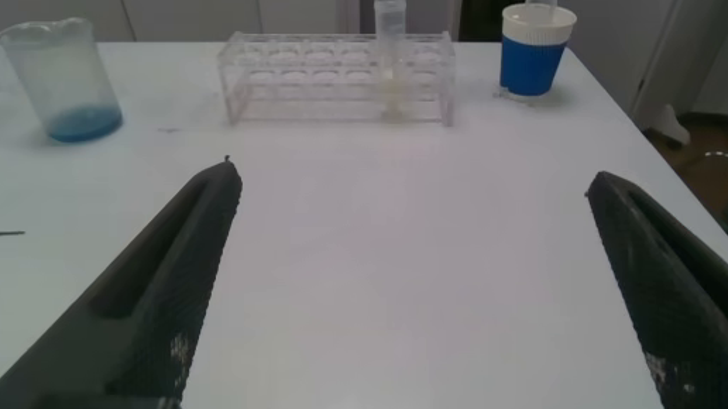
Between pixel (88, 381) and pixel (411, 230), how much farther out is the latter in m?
0.29 metres
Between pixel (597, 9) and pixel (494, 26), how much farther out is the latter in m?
1.12 metres
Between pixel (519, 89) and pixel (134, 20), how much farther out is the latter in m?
0.87 metres
